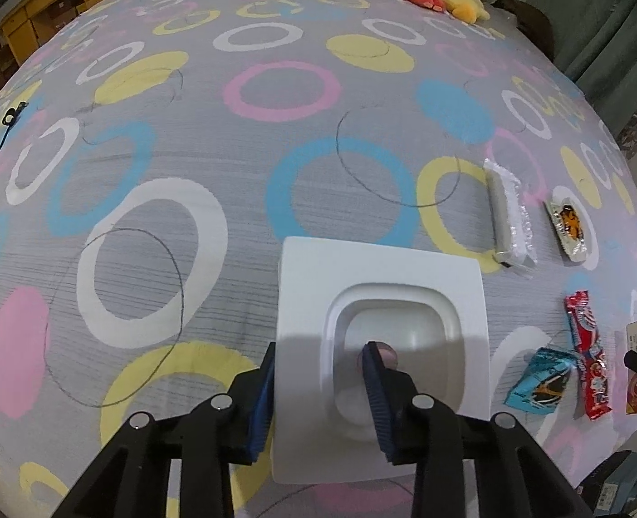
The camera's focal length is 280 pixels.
Prompt: Does the camera see the white square foam tray near <416, 269> from a shorter distance than the point at <175, 152>? (Y/N)
Response: Y.

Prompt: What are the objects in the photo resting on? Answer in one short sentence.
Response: They are resting on a grey fabric cover printed with colourful rings and ovals.

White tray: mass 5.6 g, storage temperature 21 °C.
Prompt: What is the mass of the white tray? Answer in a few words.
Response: 5.6 g

Prompt: is the point at <358, 305> behind the point at <489, 111> depth-wise
(Y/N)
Response: N.

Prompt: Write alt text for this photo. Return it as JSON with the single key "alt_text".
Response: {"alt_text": "A black two-jaw gripper reaches over a white tray on a patterned cloth, with several small wrapped packets to the right."}

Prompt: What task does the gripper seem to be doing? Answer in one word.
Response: Grasping

Prompt: The point at <277, 515> nearer to the lens than the point at <142, 440>? (Y/N)
Response: N.

